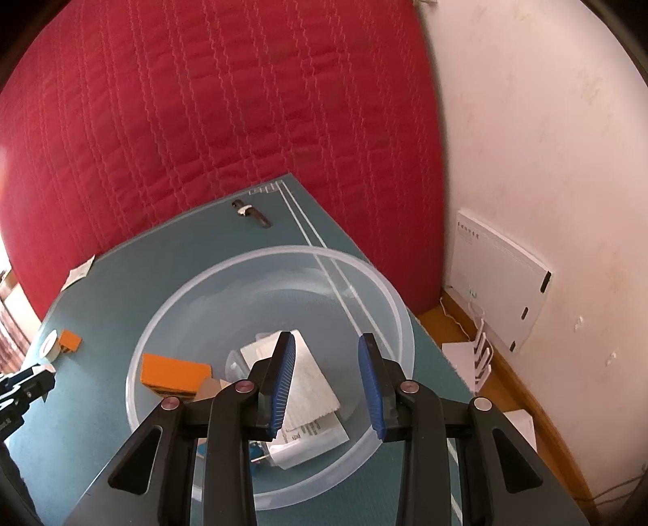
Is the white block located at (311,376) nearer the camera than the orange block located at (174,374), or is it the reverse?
the white block
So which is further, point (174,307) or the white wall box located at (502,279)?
the white wall box located at (502,279)
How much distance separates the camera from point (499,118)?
around 427 millimeters
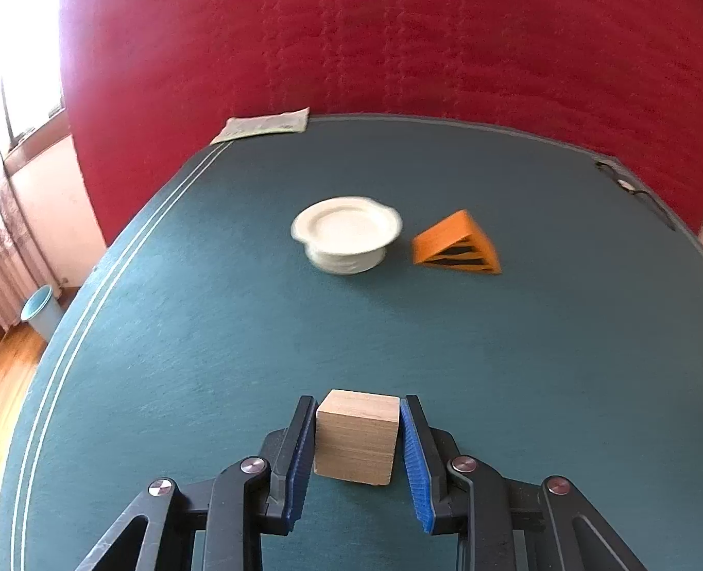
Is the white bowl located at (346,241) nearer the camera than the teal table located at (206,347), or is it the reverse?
the teal table
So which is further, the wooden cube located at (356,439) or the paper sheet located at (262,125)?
the paper sheet
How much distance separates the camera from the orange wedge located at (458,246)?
around 187 millimeters
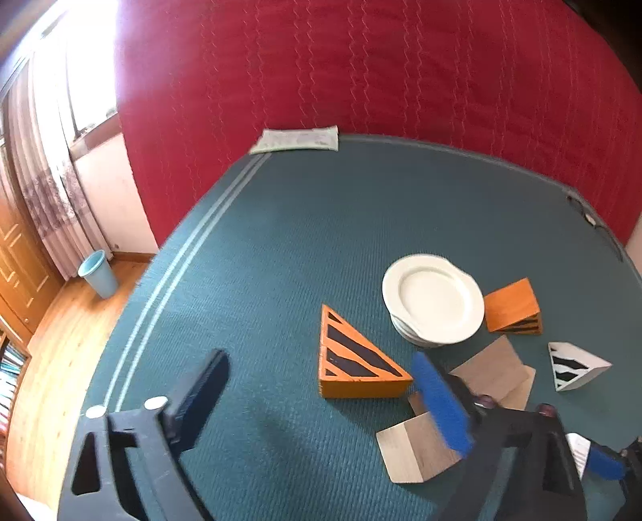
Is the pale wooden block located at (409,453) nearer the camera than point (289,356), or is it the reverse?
the pale wooden block located at (409,453)
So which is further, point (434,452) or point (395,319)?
point (395,319)
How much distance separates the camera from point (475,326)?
around 119 millimeters
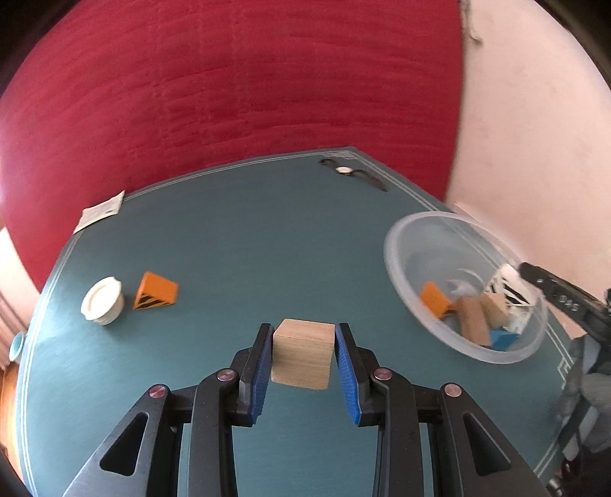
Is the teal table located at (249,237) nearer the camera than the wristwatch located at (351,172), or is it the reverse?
the teal table
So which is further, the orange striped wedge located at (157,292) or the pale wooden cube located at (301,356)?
the orange striped wedge
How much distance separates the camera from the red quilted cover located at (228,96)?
around 421 millimeters
